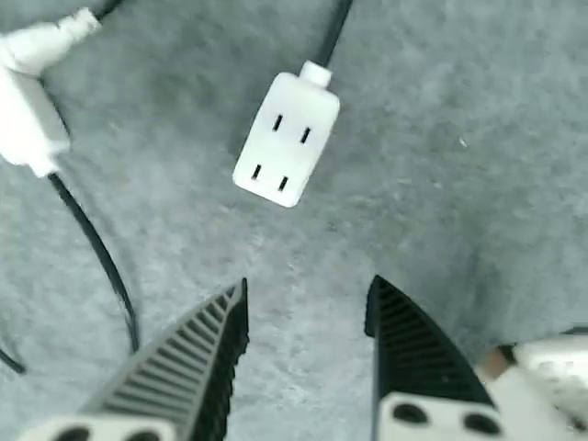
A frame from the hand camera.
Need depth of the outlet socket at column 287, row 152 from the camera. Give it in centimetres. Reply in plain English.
The estimated depth of the outlet socket at column 287, row 152 from the camera is 17.1 centimetres.
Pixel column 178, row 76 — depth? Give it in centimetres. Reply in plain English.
The scene depth at pixel column 178, row 76 is 18.4 centimetres.
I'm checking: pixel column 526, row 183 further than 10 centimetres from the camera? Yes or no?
Yes
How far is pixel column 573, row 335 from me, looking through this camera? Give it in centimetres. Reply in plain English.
The scene depth at pixel column 573, row 335 is 20.5 centimetres.
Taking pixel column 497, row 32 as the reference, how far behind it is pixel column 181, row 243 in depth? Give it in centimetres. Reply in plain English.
The distance from the camera to pixel column 181, row 243 minus the distance to pixel column 497, row 32 comes out to 3.7 centimetres.
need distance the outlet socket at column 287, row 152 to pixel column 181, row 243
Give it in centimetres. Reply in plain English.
The distance separating the outlet socket at column 287, row 152 and pixel column 181, row 243 is roughly 7.5 centimetres.
